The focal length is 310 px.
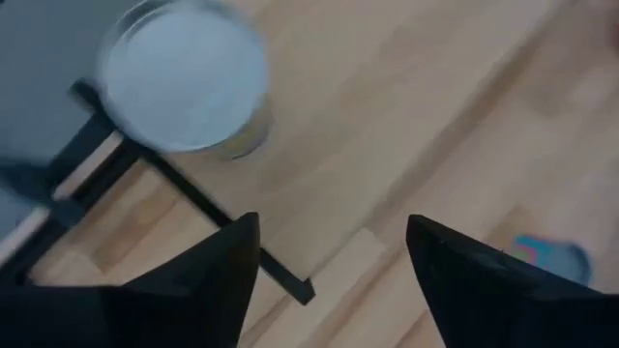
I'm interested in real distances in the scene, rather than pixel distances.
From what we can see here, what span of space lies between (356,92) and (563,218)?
372 millimetres

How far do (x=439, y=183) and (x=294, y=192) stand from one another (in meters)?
0.240

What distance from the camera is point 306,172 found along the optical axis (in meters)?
0.234

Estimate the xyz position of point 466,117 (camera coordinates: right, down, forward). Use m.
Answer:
(0.199, -0.076, 0.399)

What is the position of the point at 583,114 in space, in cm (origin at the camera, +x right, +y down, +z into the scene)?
(36.5, -8.4, 41.6)

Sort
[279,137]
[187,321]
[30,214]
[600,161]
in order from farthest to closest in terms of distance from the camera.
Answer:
1. [600,161]
2. [30,214]
3. [279,137]
4. [187,321]

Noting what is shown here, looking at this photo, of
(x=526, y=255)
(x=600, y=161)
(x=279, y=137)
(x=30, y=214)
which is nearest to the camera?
(x=279, y=137)

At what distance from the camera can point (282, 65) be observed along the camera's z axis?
0.754 feet

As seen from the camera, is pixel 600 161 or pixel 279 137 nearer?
pixel 279 137

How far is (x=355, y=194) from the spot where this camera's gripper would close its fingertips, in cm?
13.0

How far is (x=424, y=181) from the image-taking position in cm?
39.5

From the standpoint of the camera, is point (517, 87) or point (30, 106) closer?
point (30, 106)

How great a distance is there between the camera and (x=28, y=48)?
350 millimetres

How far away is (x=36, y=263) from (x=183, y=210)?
17.4cm

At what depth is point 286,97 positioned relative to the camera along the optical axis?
0.757 ft

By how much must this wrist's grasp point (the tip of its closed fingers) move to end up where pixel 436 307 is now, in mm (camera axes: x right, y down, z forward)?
(25, 18, -21)

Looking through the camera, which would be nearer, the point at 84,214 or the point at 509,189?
the point at 84,214

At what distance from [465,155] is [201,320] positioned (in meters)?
0.408

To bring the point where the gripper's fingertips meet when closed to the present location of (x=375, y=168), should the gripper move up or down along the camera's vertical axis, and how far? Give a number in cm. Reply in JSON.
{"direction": "up", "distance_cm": 2.5}

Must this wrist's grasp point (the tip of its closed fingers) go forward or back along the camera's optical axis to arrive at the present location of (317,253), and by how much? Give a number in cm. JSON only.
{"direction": "forward", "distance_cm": 12.6}

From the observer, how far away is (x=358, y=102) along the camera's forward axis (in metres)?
0.236

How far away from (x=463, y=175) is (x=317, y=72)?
0.869 feet

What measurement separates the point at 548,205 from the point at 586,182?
0.063 m

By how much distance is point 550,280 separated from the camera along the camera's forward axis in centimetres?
6.3

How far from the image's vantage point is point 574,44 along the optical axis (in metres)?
0.414

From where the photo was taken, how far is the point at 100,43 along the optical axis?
0.357 meters

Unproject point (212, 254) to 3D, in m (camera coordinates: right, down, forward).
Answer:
(-0.023, 0.018, 0.073)
